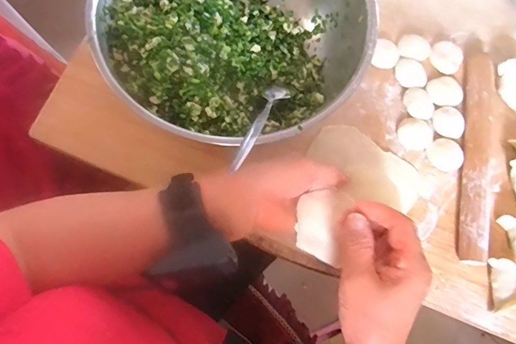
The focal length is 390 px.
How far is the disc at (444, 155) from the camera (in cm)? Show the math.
Edge pixels: (425, 155), (463, 155)
True size ≈ 4.3 cm
Size in the image = 463 - 425 = 38 px
Depth = focal length · true size / size in the image = 390 · 4.3 / 38 = 44.1 cm
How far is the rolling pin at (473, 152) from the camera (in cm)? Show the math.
Edge pixels: (482, 46), (472, 263)
True size ≈ 23.9 cm
Size in the image = √((482 - 472)² + (263 - 46)²) = 217 px
Depth = focal length · true size / size in the image = 390 · 23.9 / 217 = 43.0 cm
